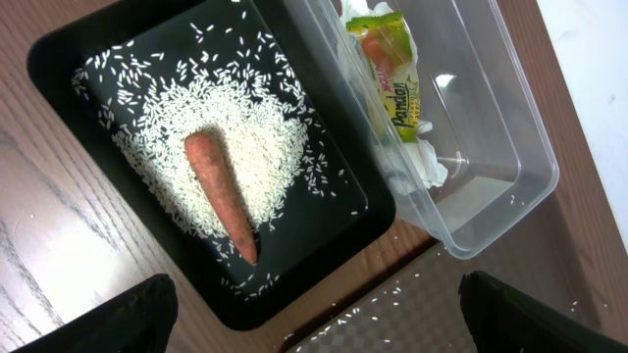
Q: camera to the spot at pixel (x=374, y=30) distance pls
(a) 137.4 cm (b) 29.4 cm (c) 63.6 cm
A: (b) 29.4 cm
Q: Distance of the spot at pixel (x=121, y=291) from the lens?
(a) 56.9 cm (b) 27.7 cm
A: (b) 27.7 cm
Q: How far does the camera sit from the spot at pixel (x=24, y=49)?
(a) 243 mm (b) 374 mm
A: (a) 243 mm
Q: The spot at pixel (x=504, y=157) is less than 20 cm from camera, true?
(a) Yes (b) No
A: (b) No
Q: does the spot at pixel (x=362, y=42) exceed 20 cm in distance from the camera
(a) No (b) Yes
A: (b) Yes
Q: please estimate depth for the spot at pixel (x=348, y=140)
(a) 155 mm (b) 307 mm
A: (b) 307 mm
